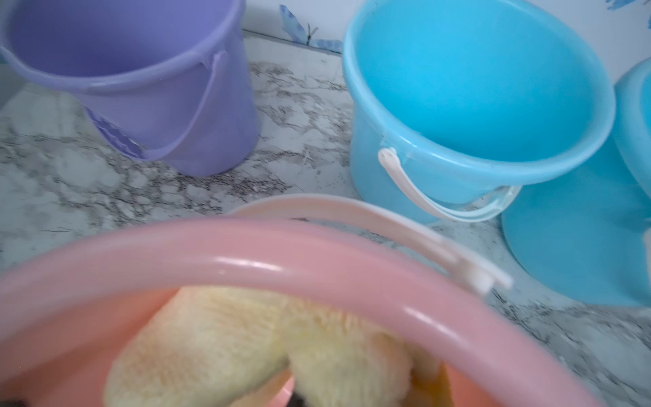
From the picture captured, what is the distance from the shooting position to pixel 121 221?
0.307 meters

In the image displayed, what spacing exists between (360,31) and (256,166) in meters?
0.229

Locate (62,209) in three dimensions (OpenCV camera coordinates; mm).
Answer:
(-360, 9, 310)

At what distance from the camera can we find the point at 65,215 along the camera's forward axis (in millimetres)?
307

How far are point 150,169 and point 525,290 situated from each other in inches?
21.32

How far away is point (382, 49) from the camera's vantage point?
0.226 metres

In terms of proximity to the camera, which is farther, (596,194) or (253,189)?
(253,189)

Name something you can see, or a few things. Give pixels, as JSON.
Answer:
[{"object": "pale yellow cloth", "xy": [212, 349]}]

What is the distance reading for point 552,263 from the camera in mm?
251

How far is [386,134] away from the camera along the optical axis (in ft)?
0.505

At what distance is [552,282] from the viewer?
10.55 inches

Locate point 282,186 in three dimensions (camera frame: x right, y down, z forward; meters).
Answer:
(-0.065, -0.022, 0.337)

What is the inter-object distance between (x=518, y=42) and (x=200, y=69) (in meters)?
0.301

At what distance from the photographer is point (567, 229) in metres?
0.225

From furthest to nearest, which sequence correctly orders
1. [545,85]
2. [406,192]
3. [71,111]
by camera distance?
1. [71,111]
2. [545,85]
3. [406,192]

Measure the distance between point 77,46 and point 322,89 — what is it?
31.4 cm

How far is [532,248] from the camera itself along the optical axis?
0.877 ft

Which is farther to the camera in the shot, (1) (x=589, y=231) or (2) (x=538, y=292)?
(2) (x=538, y=292)
